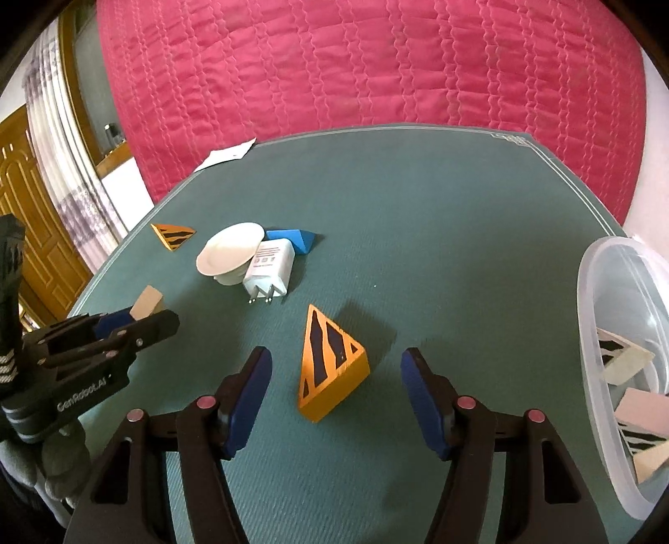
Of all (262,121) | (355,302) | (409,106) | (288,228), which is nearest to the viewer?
(355,302)

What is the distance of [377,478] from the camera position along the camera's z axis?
0.095m

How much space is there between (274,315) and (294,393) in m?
0.061

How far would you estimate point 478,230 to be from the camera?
0.197 metres

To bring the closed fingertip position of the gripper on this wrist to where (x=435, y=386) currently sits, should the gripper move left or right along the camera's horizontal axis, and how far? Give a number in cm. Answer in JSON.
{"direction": "right", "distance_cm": 3.4}

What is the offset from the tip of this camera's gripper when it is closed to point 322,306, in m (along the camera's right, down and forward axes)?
(-0.010, -0.022, 0.044)

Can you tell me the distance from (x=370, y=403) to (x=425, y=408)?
0.049m

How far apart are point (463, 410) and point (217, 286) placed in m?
0.205

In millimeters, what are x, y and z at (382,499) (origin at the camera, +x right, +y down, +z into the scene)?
(22, 100, 87)

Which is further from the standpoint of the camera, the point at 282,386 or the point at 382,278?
the point at 382,278

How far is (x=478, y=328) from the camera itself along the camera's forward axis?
13.8 cm

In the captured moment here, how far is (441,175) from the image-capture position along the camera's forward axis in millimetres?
272

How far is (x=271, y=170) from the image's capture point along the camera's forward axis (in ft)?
1.234

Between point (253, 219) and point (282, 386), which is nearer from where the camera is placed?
point (282, 386)

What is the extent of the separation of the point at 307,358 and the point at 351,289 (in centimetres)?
7.4

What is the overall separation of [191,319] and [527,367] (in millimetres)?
241

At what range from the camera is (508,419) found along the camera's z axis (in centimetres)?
6.4

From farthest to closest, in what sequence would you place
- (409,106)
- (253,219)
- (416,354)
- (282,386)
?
(409,106), (253,219), (282,386), (416,354)

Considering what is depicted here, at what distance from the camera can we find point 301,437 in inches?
4.57

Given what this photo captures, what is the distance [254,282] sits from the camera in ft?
0.580

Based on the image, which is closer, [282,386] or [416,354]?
[416,354]

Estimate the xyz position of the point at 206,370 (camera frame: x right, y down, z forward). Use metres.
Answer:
(-0.088, 0.059, 0.153)

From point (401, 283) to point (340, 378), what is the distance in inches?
3.44

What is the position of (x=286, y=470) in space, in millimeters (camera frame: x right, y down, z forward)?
(-25, 94, 104)

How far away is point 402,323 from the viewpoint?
0.152m

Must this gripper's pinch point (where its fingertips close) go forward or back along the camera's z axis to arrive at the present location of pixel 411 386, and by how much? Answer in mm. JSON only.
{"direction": "back", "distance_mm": 32}

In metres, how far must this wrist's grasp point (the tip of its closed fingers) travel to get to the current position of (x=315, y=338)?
0.016
